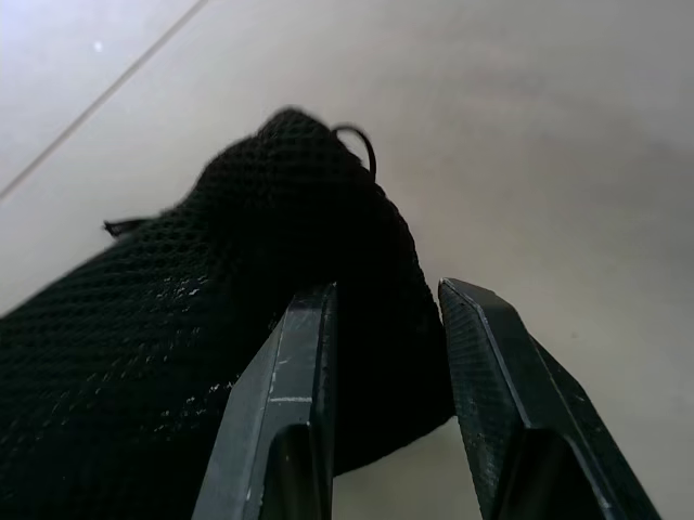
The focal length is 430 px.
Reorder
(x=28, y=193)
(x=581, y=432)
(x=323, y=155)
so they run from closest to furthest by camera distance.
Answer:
(x=581, y=432) → (x=323, y=155) → (x=28, y=193)

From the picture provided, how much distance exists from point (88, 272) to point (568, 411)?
10.3cm

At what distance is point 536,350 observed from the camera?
0.07 m

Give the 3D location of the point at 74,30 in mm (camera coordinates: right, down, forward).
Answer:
(-149, -127, 230)

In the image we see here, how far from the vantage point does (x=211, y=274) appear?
94 mm

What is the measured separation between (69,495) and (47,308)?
0.04 metres

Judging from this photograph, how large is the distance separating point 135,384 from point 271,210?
0.05 meters

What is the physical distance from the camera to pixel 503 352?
0.211ft

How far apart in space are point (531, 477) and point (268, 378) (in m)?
0.04

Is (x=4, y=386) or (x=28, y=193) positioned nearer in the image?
(x=4, y=386)

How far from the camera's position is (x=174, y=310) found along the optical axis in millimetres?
92

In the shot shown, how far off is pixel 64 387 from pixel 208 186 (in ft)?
0.17

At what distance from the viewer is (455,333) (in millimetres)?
83

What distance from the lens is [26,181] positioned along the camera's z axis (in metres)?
0.19

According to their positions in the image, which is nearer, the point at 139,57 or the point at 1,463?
the point at 1,463

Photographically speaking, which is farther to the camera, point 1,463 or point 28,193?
point 28,193

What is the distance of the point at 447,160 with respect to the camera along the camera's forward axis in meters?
0.17

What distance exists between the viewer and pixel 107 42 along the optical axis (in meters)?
0.22

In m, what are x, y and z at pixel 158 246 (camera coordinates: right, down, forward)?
(-0.043, -0.004, 0.098)

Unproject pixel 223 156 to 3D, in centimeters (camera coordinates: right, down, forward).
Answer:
(-2.7, -2.3, 9.4)

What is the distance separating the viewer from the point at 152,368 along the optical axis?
88mm

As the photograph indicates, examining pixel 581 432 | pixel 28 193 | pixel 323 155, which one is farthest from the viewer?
pixel 28 193

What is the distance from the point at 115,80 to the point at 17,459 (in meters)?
0.19
